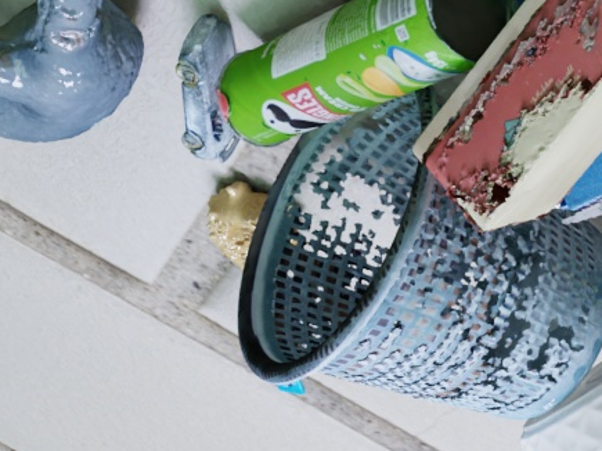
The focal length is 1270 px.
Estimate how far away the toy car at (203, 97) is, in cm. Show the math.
Edge pixels: (204, 14), (211, 161)
Real size parallel to the image plane: about 10.6 cm
Apparent size = sqrt((211 - 204)^2 + (161 - 14)^2) = 147 px
Distance = focal length * real size / apparent size = 1270 * 10.6 / 147 = 91.6 cm
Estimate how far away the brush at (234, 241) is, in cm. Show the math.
Edge pixels: (238, 179), (279, 389)
Real size parallel to the image plane: about 18.2 cm
Apparent size = sqrt((279 - 238)^2 + (389 - 179)^2) = 214 px
Distance = focal length * real size / apparent size = 1270 * 18.2 / 214 = 108.0 cm
